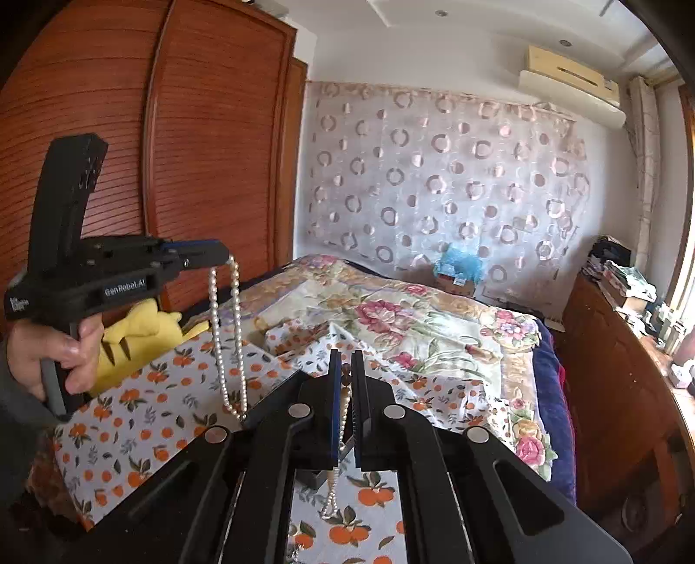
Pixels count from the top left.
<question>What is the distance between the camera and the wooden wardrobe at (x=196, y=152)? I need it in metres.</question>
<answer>approx. 0.815 m</answer>
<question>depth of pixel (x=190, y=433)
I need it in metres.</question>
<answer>approx. 0.311 m</answer>
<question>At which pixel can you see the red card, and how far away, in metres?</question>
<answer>I can't spot any red card.</answer>
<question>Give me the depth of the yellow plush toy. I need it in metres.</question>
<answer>approx. 0.596 m</answer>
